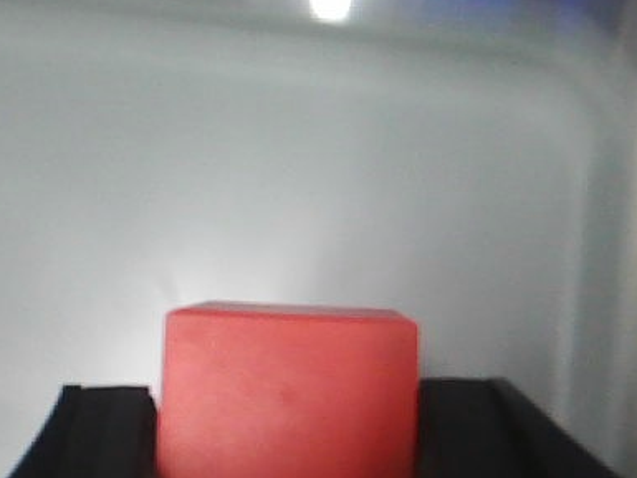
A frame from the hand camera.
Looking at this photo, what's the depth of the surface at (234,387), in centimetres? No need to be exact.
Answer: 11 centimetres.
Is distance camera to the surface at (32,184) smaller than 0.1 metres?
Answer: No.
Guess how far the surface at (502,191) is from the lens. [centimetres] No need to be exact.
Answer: 24 centimetres.
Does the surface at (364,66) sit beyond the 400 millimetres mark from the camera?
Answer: No.
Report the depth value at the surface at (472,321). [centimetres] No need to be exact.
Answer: 23 centimetres.
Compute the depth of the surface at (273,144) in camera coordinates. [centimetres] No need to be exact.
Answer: 24 centimetres.
